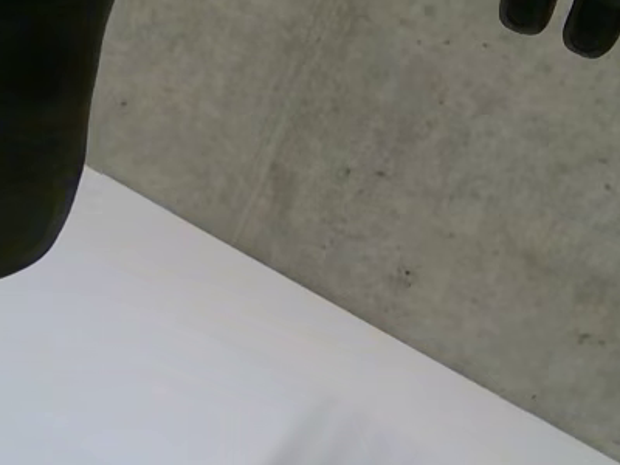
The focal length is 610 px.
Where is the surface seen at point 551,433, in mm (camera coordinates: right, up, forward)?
(259, -215, 657)

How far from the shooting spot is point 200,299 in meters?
0.635

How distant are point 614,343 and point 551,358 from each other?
0.067 metres

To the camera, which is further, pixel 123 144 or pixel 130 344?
pixel 123 144

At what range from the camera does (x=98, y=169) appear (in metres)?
0.816

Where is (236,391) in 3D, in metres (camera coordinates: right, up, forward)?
(-0.061, -0.132, 0.528)

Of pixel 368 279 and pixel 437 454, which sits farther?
pixel 368 279

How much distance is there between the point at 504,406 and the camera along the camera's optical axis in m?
0.671

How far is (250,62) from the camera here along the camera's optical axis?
71.3 centimetres

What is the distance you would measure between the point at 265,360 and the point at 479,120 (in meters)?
0.328

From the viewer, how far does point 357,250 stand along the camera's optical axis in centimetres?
71.4

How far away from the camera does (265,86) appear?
2.335ft

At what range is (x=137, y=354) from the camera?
1.709 feet

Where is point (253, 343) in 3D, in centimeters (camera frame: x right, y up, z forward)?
(-5.3, -10.5, 60.1)

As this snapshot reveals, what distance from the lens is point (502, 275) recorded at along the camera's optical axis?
66.0 cm

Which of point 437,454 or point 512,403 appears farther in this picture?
point 512,403

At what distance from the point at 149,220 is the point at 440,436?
40.8 centimetres

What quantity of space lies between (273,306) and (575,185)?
1.129 ft

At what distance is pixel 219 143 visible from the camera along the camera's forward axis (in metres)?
0.749

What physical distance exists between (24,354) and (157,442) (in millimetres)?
124

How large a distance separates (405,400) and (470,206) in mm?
214
